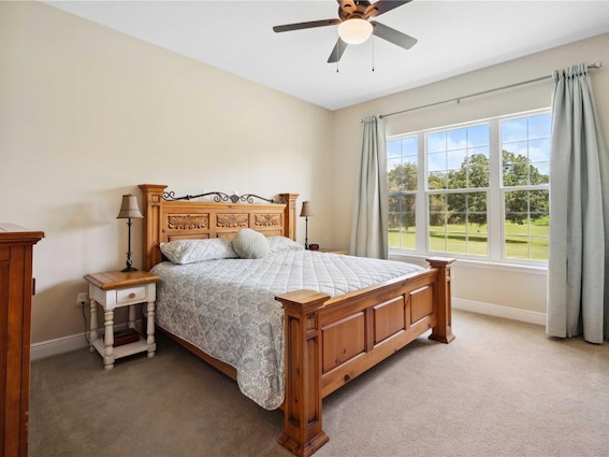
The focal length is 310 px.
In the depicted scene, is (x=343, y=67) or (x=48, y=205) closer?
(x=48, y=205)

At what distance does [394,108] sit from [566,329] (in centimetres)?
334

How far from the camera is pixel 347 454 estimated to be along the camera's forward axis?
1555 millimetres

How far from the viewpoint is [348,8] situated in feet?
6.98

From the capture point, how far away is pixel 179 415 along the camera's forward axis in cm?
189

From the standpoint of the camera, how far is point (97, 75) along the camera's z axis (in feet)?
9.51

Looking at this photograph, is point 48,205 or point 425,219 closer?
point 48,205

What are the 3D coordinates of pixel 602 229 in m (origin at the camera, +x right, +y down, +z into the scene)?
(2.73, 0.01, 2.79)

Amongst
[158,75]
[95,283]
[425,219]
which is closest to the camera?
[95,283]

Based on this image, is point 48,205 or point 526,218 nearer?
point 48,205

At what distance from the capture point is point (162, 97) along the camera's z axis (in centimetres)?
331

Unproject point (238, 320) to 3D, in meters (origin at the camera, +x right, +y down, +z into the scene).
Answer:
(-0.40, 0.56, 1.92)

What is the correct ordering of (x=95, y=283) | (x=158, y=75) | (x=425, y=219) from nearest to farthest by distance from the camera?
(x=95, y=283) → (x=158, y=75) → (x=425, y=219)

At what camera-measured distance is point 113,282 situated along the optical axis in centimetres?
247

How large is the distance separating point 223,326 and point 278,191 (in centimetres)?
275

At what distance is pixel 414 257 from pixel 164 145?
3.40 metres

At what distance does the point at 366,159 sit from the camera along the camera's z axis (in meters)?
4.61

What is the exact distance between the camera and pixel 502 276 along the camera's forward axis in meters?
3.58

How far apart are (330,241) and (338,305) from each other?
345cm

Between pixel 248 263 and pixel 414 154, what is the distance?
2.89 meters

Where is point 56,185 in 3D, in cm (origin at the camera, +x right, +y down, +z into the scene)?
(-209, -36, 271)

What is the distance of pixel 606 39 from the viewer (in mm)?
2903

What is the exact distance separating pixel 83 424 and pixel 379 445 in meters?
1.66
